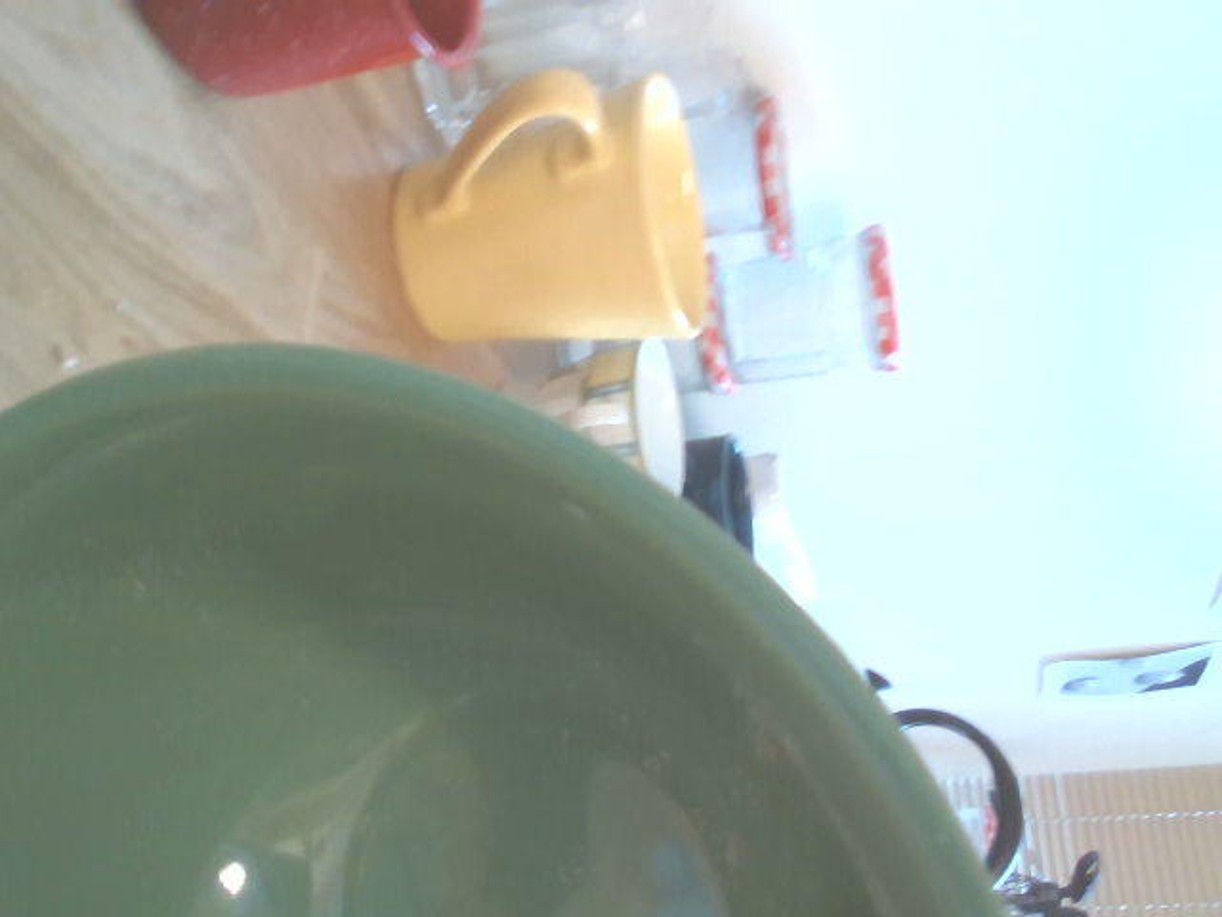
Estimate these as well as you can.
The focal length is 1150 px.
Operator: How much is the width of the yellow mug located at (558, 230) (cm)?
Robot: 13.1 cm.
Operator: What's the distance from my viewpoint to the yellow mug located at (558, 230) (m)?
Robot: 0.431 m.
